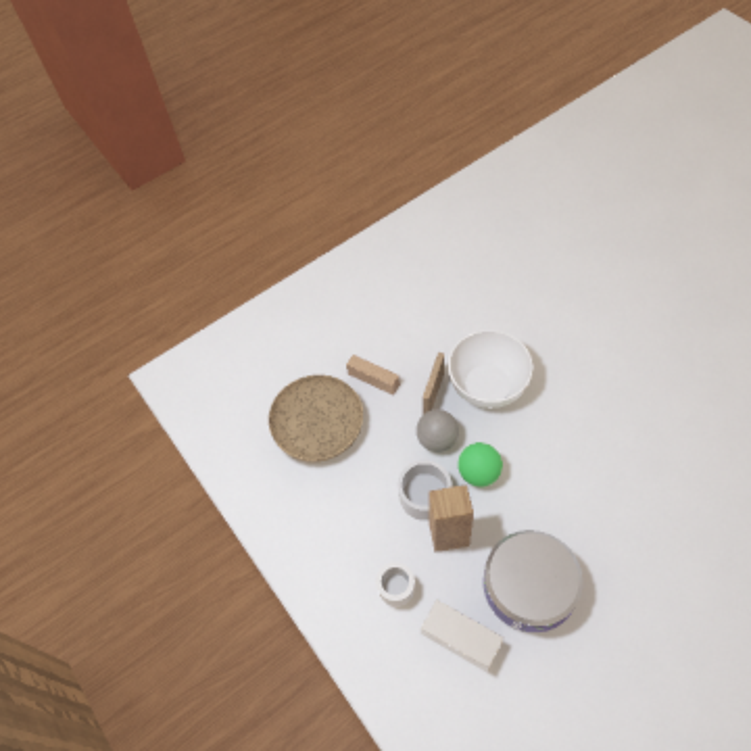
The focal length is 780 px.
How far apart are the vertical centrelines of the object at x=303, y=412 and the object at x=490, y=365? 18.3 centimeters
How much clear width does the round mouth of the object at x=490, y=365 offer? 8.0 centimeters
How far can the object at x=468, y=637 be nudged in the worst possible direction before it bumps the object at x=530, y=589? 1.5 centimeters
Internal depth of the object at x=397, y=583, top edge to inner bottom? 2.2 centimeters
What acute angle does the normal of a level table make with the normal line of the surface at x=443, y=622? 0°
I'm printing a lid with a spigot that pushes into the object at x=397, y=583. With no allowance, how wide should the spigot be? 2.5 centimeters
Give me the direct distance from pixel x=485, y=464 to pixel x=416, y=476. 7.5 centimeters
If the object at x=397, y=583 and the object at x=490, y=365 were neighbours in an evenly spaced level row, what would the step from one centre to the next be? 23.5 centimeters
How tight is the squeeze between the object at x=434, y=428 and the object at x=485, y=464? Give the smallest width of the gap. 1.2 centimeters
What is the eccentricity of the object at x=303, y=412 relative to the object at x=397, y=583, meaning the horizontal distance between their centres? 18.5 centimeters
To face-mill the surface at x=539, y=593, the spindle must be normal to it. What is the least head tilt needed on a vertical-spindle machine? 0°
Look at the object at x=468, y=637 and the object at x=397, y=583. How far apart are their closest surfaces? 2.1 centimeters
